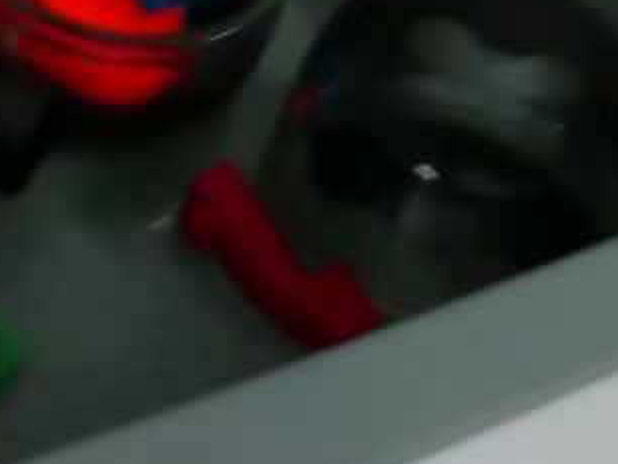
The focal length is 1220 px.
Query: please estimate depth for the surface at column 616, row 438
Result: About 11.4 inches
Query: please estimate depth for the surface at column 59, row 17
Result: About 9.4 inches
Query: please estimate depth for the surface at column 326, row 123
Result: About 9.7 inches
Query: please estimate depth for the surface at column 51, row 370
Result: About 10.0 inches
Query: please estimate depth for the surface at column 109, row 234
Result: About 10.6 inches
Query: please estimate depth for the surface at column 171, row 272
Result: About 10.6 inches
